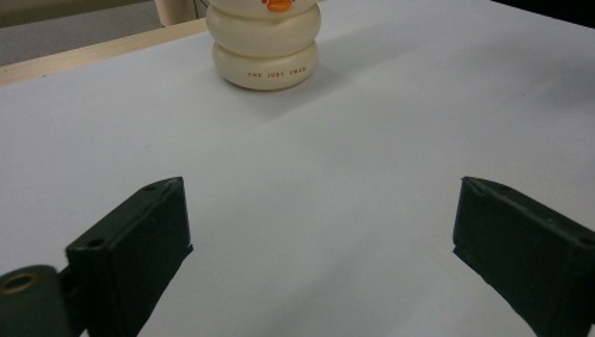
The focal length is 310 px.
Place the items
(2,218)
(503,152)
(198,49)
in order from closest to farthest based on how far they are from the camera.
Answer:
(2,218) < (503,152) < (198,49)

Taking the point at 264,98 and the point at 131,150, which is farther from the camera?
the point at 264,98

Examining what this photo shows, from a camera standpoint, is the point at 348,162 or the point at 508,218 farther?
the point at 348,162

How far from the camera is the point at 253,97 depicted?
28.5cm

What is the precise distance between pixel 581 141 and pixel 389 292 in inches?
8.95

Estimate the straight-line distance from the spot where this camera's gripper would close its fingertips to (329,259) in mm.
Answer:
80

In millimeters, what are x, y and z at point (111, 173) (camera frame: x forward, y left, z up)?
(217, 133, -3)

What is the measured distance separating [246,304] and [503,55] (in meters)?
0.391

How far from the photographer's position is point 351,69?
0.325m

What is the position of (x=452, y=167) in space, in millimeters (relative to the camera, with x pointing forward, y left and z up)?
(231, -118, 1)

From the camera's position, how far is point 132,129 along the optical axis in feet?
0.816

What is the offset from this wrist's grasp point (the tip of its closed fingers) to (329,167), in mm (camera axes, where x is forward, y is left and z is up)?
(114, -14, 8)

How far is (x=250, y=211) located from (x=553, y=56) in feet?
1.311

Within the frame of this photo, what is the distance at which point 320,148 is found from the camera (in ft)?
0.794

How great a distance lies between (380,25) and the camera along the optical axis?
15.97 inches

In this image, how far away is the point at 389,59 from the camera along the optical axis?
1.127 ft

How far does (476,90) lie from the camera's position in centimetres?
30.4

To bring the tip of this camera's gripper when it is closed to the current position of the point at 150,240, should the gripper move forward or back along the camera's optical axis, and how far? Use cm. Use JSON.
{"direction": "back", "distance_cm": 3.9}

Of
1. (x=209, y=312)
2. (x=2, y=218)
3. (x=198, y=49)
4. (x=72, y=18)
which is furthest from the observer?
(x=72, y=18)

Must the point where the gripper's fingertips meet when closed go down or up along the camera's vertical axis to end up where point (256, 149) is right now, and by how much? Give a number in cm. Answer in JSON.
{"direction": "up", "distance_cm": 2.2}

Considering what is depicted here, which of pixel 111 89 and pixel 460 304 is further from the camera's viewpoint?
pixel 111 89

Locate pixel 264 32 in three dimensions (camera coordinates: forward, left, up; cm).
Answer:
(24.3, 2.6, 10.8)

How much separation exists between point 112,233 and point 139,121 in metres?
0.221

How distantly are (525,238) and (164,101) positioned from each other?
11.00 inches

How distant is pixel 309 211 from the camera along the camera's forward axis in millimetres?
201

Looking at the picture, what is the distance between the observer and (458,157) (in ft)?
0.785

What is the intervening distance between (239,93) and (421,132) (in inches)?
6.64
